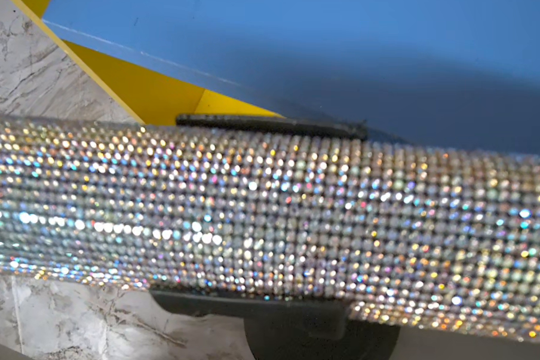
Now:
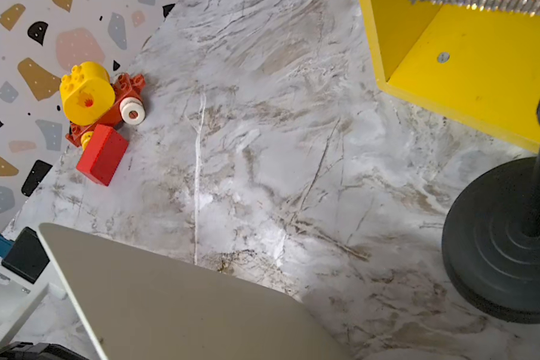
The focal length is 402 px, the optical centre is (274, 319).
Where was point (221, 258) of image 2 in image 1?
[48, 358]
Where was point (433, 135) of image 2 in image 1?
hidden
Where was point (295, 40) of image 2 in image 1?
[88, 101]
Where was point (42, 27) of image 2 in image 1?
out of view
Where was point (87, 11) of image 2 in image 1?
out of view
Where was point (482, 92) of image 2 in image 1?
hidden
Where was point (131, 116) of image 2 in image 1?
out of view
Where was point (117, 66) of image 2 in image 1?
out of view
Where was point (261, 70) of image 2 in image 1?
hidden
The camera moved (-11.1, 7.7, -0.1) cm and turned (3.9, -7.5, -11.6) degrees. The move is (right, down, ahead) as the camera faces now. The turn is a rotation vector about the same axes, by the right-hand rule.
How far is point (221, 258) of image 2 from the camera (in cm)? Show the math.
In image 1: (48, 358)
Lens distortion: small
Without the rotation = (48, 358) rotated by (-3.9, 7.5, 11.6) degrees = (106, 344)
Parallax in x = 106 − 221 = -115 px
Pixels from centre = 106 − 274 = -168 px
Depth = (focal length × move right − pixels from centre × move ahead) ÷ parallax = (402 × (-11.1) − (-168) × (-0.1)) ÷ (-115) = (-4462.2 − 16.8) ÷ (-115) = -4479 ÷ (-115) = 38.9 cm
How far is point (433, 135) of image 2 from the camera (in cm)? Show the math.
In image 1: hidden, so can't triangulate
Depth ≈ 33.5 cm
